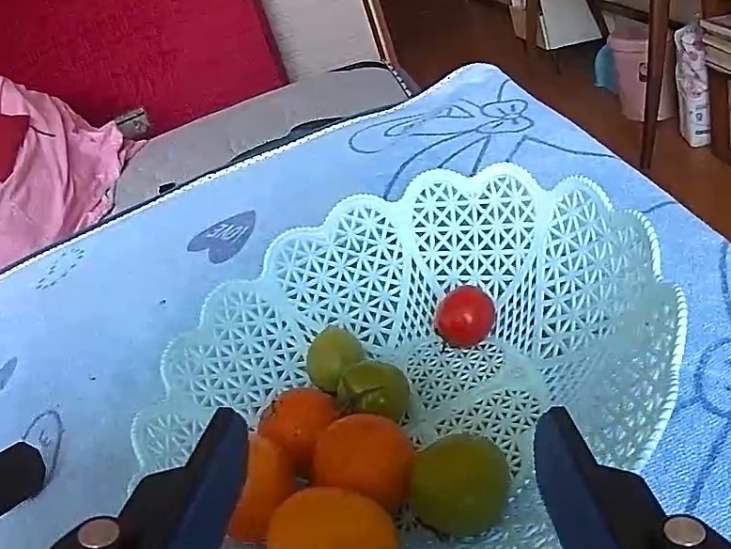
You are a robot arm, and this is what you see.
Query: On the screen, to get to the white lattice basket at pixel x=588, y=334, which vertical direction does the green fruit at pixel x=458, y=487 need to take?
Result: up
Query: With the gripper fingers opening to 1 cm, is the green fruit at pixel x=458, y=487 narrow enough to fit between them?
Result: Nope
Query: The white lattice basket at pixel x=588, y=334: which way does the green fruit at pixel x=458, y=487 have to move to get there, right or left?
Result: right
